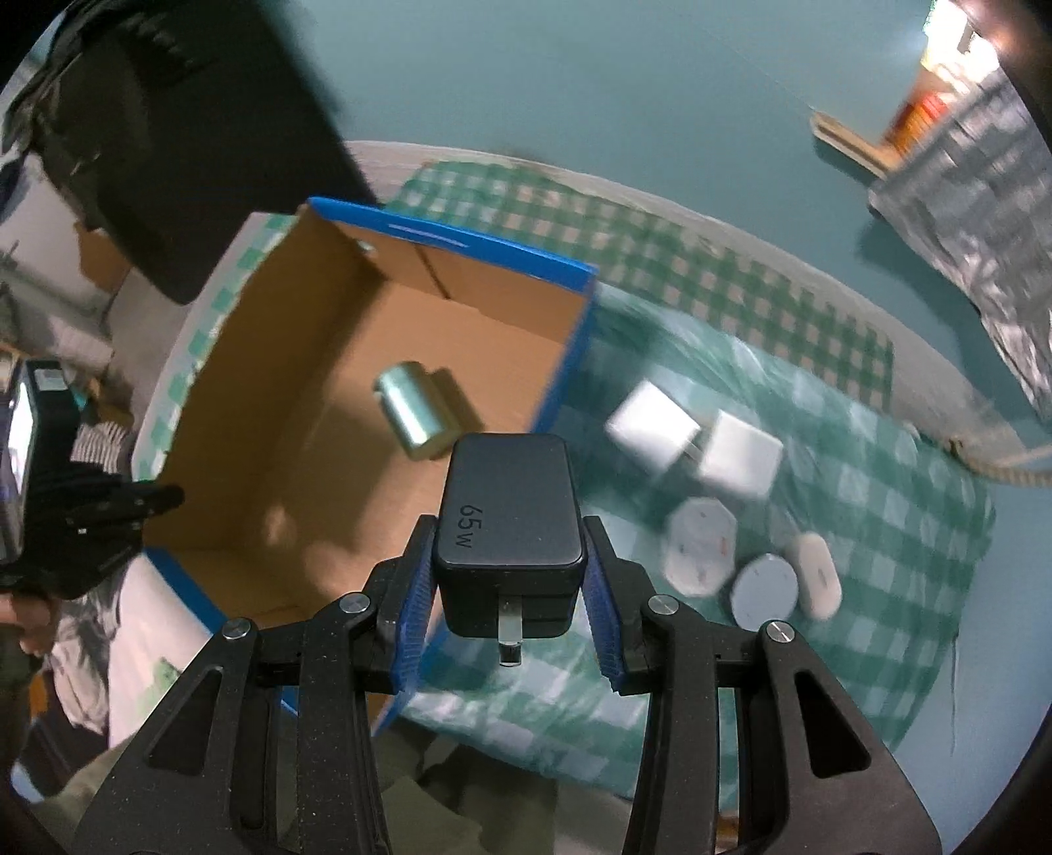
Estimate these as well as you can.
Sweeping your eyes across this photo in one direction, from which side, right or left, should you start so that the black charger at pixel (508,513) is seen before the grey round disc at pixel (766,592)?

left

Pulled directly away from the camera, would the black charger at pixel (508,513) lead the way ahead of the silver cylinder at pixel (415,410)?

no

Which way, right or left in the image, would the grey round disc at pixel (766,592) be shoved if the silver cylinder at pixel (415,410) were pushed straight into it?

right

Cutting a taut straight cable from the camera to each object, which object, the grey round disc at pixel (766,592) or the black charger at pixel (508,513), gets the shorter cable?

the black charger

